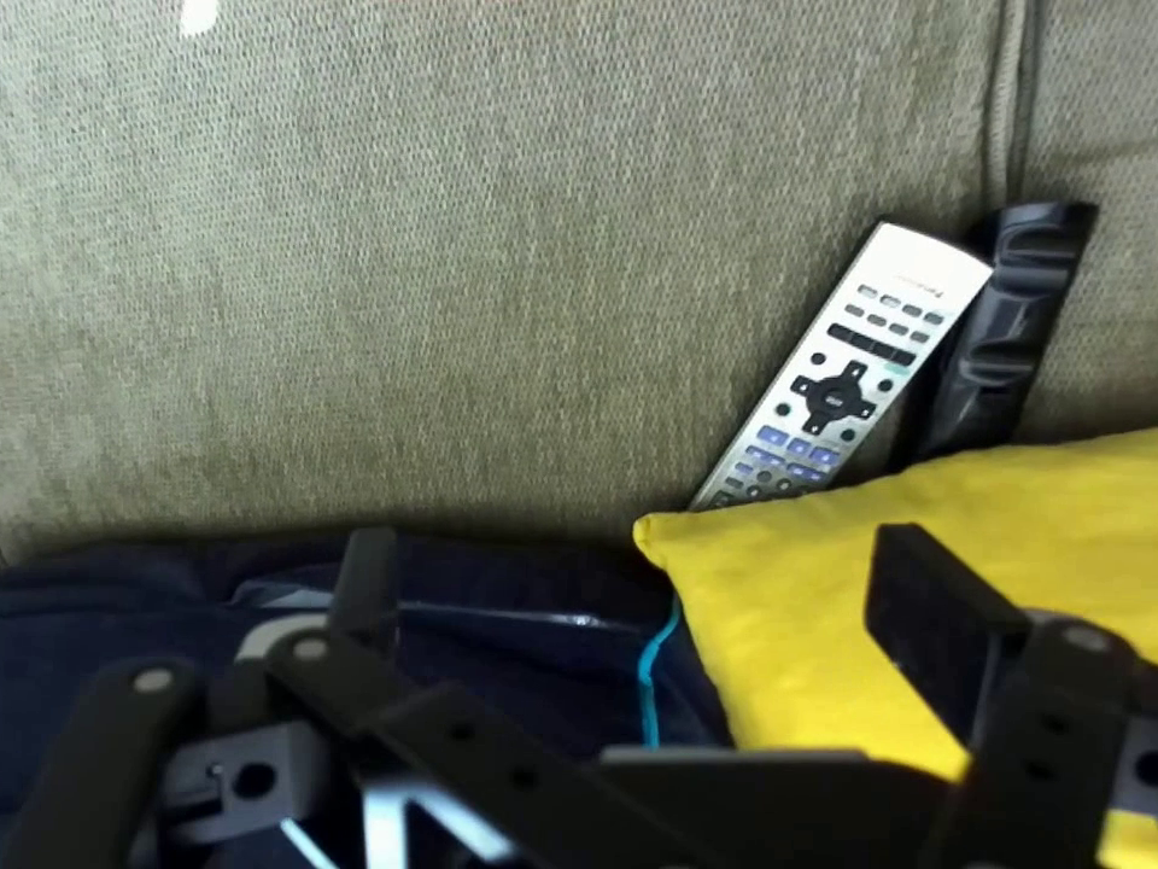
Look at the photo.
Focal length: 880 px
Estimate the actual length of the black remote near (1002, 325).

Around 106mm.

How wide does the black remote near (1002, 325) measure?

Around 34mm.

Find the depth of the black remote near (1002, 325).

Around 358mm.

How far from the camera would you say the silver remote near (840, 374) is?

Around 374mm.

